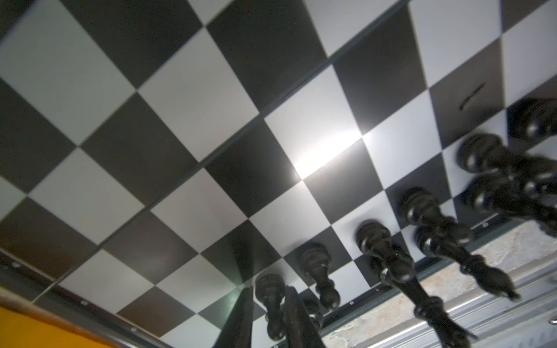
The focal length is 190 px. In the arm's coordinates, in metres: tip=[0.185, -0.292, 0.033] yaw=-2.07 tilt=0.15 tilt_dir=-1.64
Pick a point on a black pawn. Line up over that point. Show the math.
Black pawn: at (269, 284)
Spot straight below the gripper: (267, 297)
Offset right in the image ≈ 0.002 m
Offset up in the image ≈ 0.005 m
Image right, in the arm's axes = (cos(yaw), sin(yaw)) = (cos(-2.07), sin(-2.07)) = (-0.479, -0.878)
Image up, in the arm's axes = (-sin(yaw), cos(yaw)) = (0.878, -0.479)
Move = offset right * image right + offset up * image up = 0.002 * (-0.479, -0.878) + 0.005 * (0.878, -0.479) = (0.003, -0.004) m
Goal = tip + move = (0.185, -0.292) + (0.003, -0.004) = (0.188, -0.296) m
Length of the move = sqrt(0.003^2 + (-0.004)^2) = 0.005 m
Already lined up (within 0.02 m)? 0.005 < 0.02, so yes
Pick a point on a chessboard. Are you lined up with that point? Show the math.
Chessboard: at (211, 133)
Spot straight below the gripper: (267, 297)
Offset right in the image ≈ -0.018 m
Offset up in the image ≈ 0.073 m
Image right, in the arm's axes = (cos(yaw), sin(yaw)) = (cos(-2.07), sin(-2.07)) = (-0.479, -0.878)
Image up, in the arm's axes = (-sin(yaw), cos(yaw)) = (0.878, -0.479)
Move = offset right * image right + offset up * image up = -0.018 * (-0.479, -0.878) + 0.073 * (0.878, -0.479) = (0.073, -0.019) m
Goal = tip + move = (0.185, -0.292) + (0.073, -0.019) = (0.258, -0.311) m
Length of the move = sqrt(0.073^2 + (-0.019)^2) = 0.075 m
Lined up (within 0.02 m)? 0.075 >= 0.02, so no
